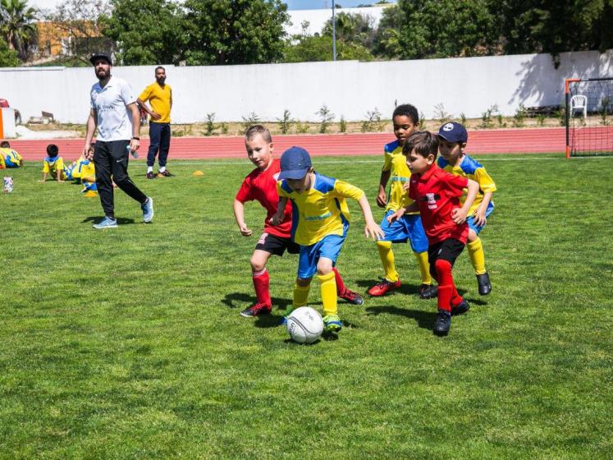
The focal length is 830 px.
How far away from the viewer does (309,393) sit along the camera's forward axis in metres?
4.84

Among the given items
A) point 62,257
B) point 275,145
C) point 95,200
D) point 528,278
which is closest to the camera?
point 528,278

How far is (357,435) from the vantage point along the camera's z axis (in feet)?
13.8

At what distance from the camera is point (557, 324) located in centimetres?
618

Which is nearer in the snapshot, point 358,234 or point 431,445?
point 431,445

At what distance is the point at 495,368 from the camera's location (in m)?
5.21

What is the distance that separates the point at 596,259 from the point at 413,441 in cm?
508

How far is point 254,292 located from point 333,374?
7.96 feet

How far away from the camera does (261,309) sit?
6721 mm

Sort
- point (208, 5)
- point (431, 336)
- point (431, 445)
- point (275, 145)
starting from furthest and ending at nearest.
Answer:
point (208, 5) → point (275, 145) → point (431, 336) → point (431, 445)

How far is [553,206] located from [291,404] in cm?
860

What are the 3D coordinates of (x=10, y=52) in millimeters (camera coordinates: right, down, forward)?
(-22385, -13426, 62984)

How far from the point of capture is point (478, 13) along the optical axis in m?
52.2

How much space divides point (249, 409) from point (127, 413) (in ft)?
2.20

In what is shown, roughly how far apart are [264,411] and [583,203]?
30.1ft

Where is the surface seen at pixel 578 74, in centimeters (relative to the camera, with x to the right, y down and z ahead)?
(1189, -681, 3611)

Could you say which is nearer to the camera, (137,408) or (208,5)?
(137,408)

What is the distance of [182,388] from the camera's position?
4.98 m

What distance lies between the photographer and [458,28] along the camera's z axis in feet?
176

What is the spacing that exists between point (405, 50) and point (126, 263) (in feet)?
184

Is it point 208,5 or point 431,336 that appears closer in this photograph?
point 431,336

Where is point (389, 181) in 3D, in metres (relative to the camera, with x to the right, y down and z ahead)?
(0.80, -0.47, 8.04)

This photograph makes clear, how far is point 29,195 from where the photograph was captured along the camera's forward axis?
49.8ft
